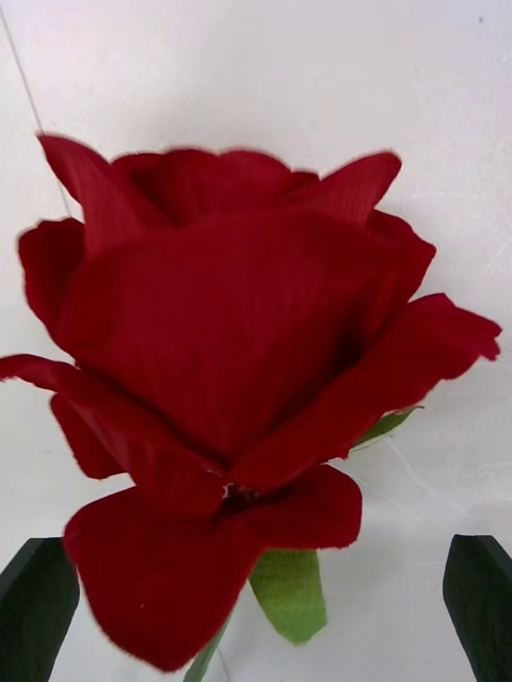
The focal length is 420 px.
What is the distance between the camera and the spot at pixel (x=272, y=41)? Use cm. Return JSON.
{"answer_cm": 10}
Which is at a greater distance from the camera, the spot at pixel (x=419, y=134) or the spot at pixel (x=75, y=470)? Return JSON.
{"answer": "spot at pixel (x=75, y=470)"}
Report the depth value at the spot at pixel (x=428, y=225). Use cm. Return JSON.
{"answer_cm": 11}
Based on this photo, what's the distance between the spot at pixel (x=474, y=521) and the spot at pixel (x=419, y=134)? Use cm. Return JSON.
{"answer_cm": 11}
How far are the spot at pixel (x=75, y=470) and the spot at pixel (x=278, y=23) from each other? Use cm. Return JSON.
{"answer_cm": 13}
